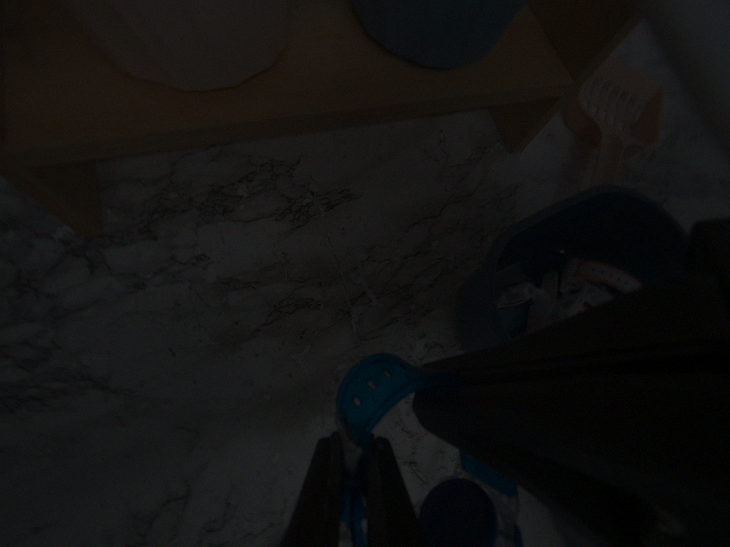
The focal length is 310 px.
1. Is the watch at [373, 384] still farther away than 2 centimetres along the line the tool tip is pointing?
no
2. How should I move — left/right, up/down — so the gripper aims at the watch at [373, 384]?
right by 0.7 centimetres; up by 1.7 centimetres
